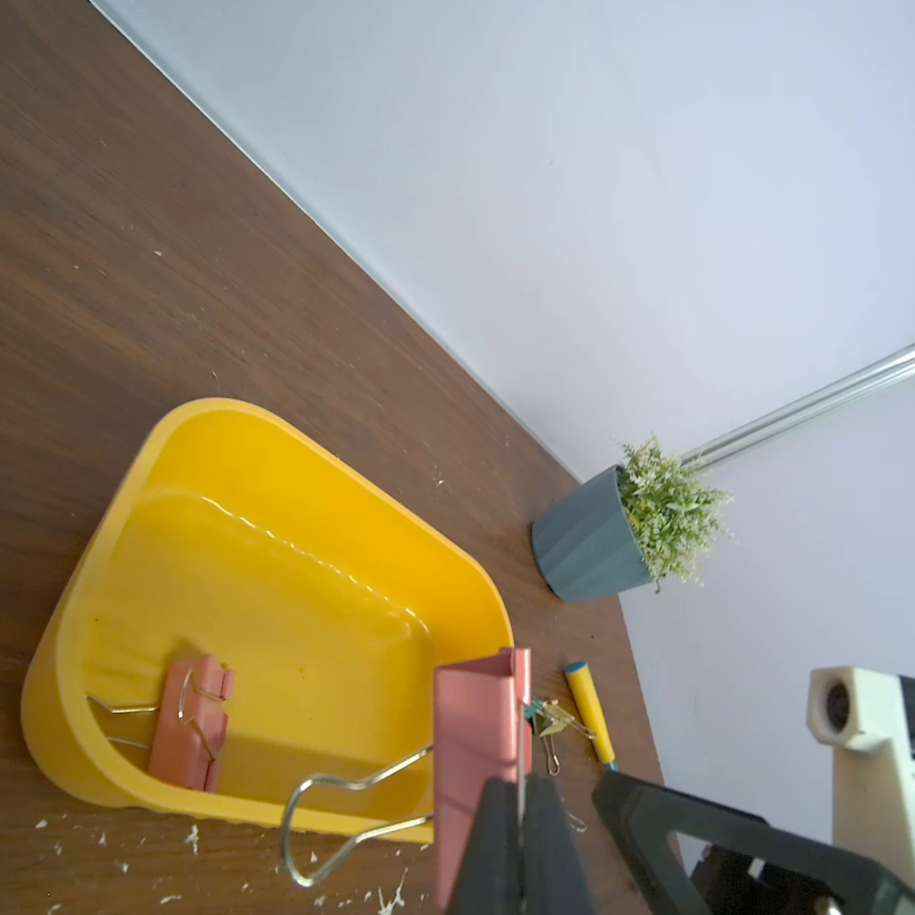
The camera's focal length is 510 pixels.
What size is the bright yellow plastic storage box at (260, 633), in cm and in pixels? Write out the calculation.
Actual size ≈ 17.1 cm
Edges: (136, 805), (371, 483)
Size in the image = √((371 - 136)² + (805 - 483)²) = 399 px
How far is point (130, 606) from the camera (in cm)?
22.7
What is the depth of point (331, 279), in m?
0.46
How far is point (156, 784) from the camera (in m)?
0.16
